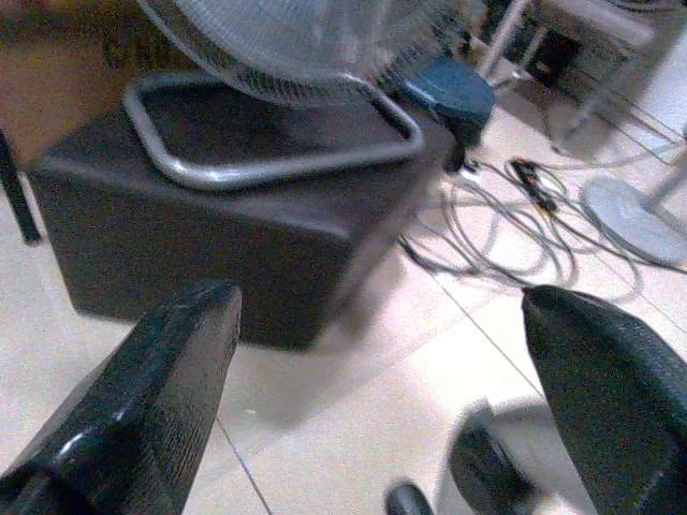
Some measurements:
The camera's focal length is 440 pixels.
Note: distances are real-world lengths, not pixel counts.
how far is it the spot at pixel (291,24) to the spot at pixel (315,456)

60.6 centimetres

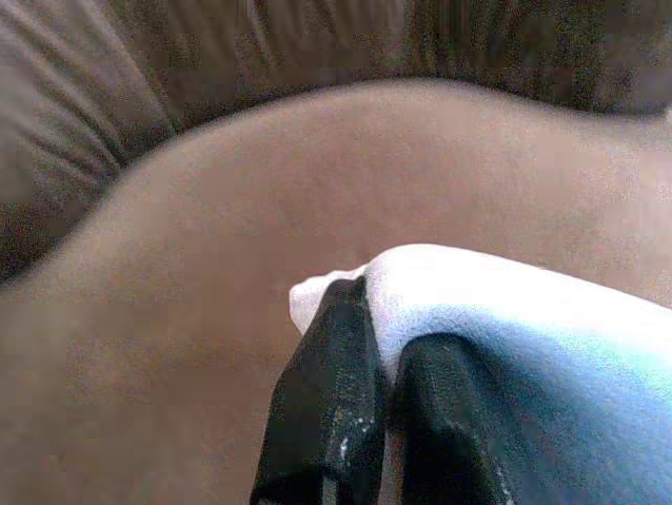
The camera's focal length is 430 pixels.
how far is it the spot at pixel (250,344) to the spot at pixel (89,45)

34.9 centimetres

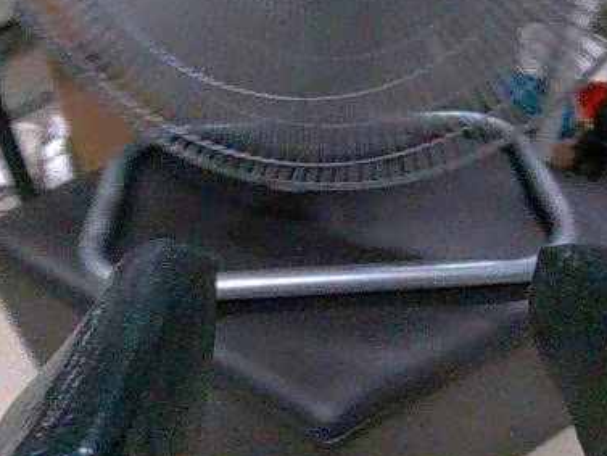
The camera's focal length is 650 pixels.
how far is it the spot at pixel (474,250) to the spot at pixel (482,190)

8.3 centimetres

